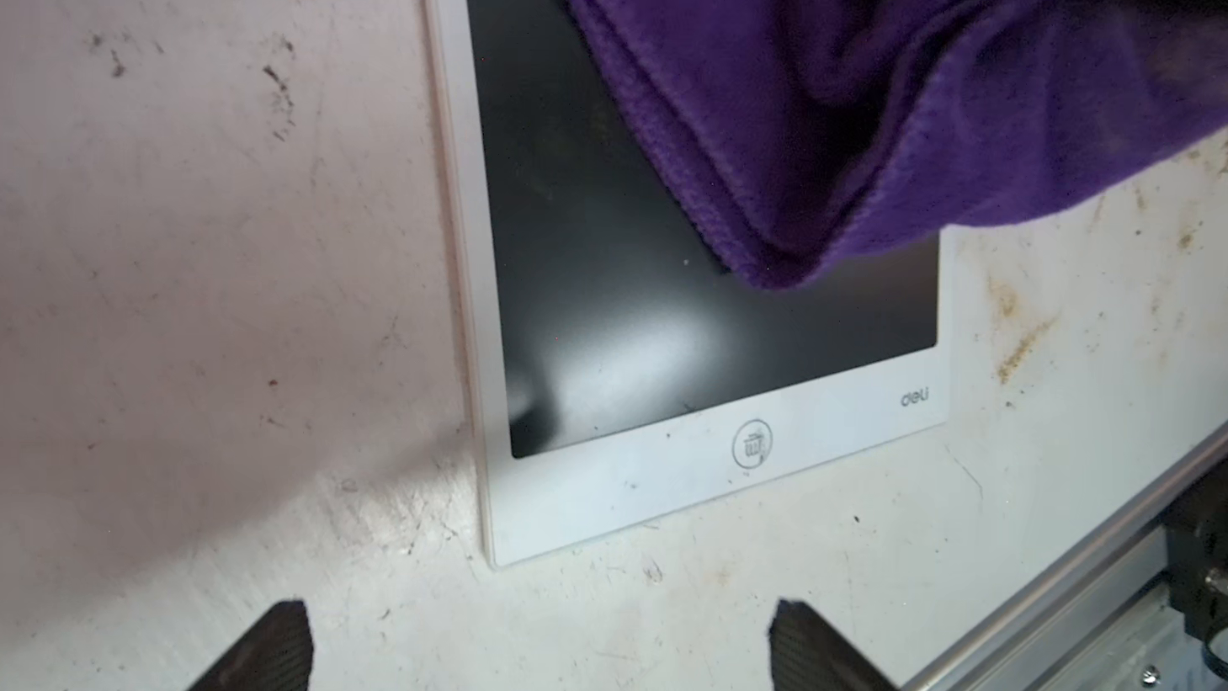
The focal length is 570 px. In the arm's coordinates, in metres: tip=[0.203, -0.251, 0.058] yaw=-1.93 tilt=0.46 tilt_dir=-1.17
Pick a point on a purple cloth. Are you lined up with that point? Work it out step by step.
Purple cloth: pixel (859, 38)
Going straight down, the gripper lands at: (468, 506)
Error right in the image ≈ 0.093 m
Error up in the image ≈ 0.104 m
Image right, in the arm's axes = (cos(yaw), sin(yaw)) = (cos(-1.93), sin(-1.93)) = (-0.352, -0.936)
Image up, in the arm's axes = (-sin(yaw), cos(yaw)) = (0.936, -0.352)
Move = error right × image right + error up × image up = 0.093 × (-0.352, -0.936) + 0.104 × (0.936, -0.352) = (0.065, -0.124) m
Goal = tip + move = (0.203, -0.251) + (0.065, -0.124) = (0.268, -0.375) m
Distance to move = √(0.065² + (-0.124)²) = 0.140 m
Lined up (within 0.02 m)? 0.140 ≥ 0.02, so no
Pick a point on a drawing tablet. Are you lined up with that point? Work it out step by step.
Drawing tablet: pixel (597, 343)
Going straight down, the gripper lands at: (468, 506)
Error right in the image ≈ 0.033 m
Error up in the image ≈ 0.037 m
Image right, in the arm's axes = (cos(yaw), sin(yaw)) = (cos(-1.93), sin(-1.93)) = (-0.352, -0.936)
Image up, in the arm's axes = (-sin(yaw), cos(yaw)) = (0.936, -0.352)
Move = error right × image right + error up × image up = 0.033 × (-0.352, -0.936) + 0.037 × (0.936, -0.352) = (0.023, -0.044) m
Goal = tip + move = (0.203, -0.251) + (0.023, -0.044) = (0.226, -0.295) m
Distance to move = √(0.023² + (-0.044)²) = 0.050 m
Lined up (within 0.02 m)? 0.050 ≥ 0.02, so no
